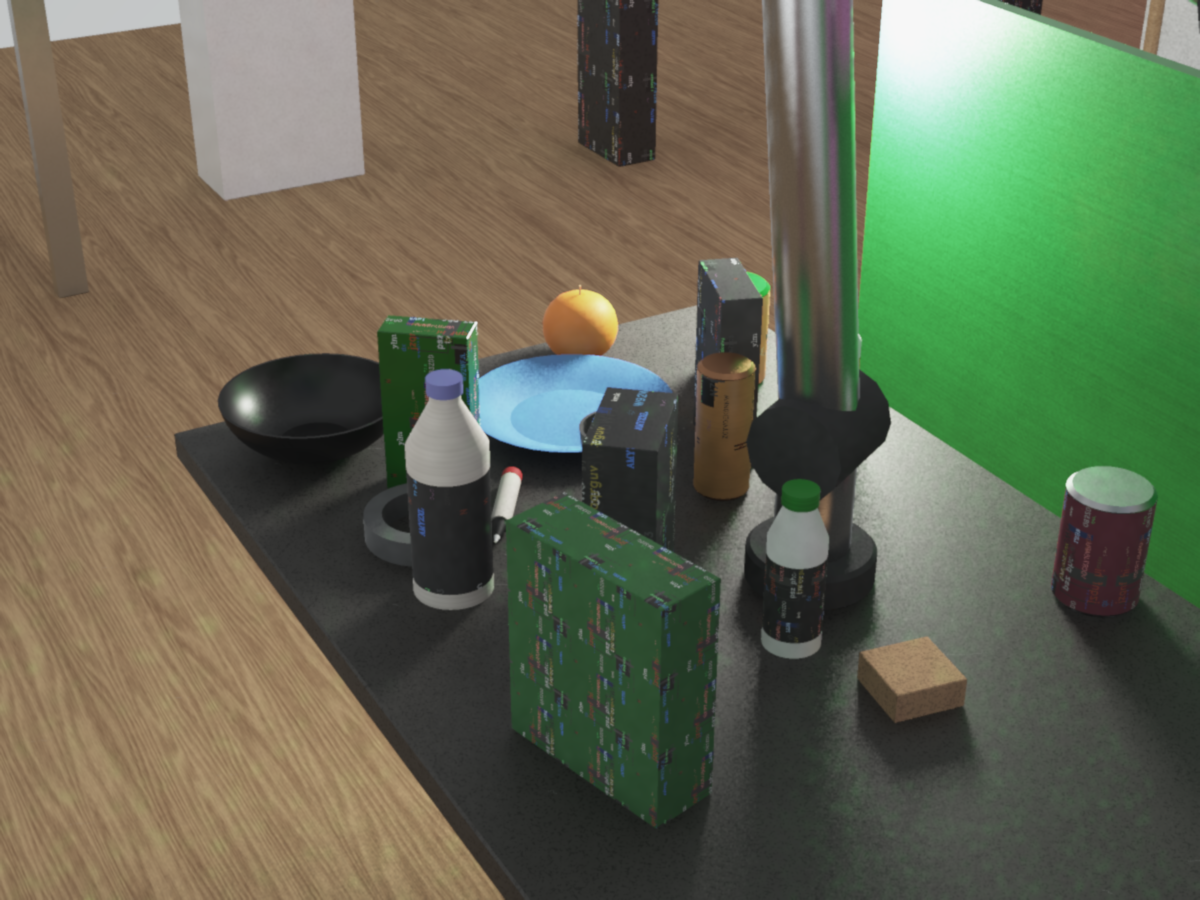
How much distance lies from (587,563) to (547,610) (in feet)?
0.23

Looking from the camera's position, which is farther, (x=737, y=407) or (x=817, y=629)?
(x=737, y=407)

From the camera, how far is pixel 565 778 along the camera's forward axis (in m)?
1.30

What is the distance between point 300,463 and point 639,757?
0.58 meters

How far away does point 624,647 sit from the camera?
1.20 meters

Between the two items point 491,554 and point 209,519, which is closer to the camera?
point 491,554

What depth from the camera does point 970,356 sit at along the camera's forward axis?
2017 mm

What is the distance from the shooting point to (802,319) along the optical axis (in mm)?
1388

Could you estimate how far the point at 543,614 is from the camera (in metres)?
1.26

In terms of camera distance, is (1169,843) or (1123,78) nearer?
(1169,843)

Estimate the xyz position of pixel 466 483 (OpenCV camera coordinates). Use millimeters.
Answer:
(-110, 27, 1436)

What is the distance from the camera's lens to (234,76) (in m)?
4.33

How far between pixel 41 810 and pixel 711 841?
148.7 centimetres

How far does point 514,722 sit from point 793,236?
434 millimetres

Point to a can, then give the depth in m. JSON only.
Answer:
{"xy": [1103, 541], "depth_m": 1.443}

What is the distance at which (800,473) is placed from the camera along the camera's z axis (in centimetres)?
143.5

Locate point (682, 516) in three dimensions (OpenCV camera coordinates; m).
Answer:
(0.077, 0.062, 1.625)

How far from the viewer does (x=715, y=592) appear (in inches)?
47.00
